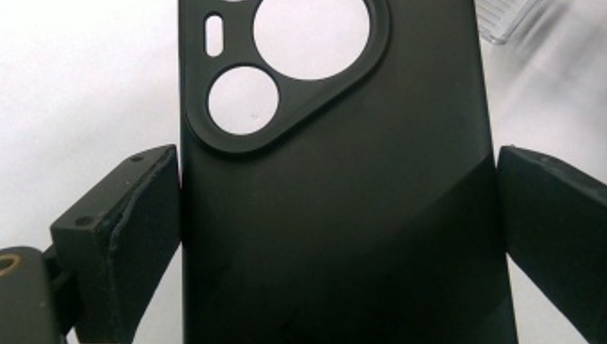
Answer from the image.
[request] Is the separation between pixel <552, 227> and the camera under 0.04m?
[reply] no
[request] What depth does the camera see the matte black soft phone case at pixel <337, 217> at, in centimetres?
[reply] Roughly 8.2cm.
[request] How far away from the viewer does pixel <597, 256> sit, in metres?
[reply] Roughly 0.064m from the viewpoint.
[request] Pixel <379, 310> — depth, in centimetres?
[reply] Pixel <379, 310> sits about 8.1cm away.
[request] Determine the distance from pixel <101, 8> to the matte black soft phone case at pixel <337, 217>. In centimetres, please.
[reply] Roughly 24.3cm.
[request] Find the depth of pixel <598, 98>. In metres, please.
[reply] Around 0.270m.
